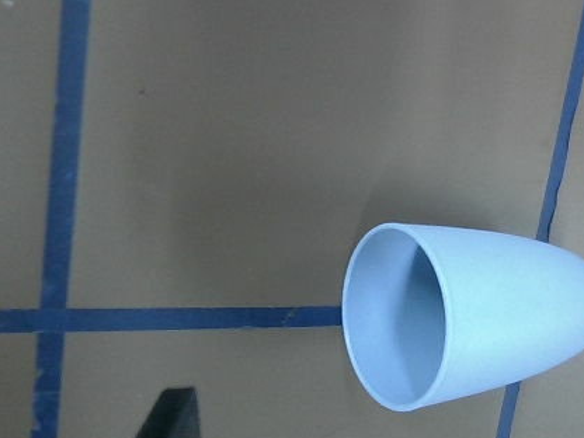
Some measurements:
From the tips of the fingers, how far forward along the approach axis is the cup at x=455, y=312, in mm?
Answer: approx. 89 mm
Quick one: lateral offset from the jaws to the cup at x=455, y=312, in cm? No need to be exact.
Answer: right: 3 cm
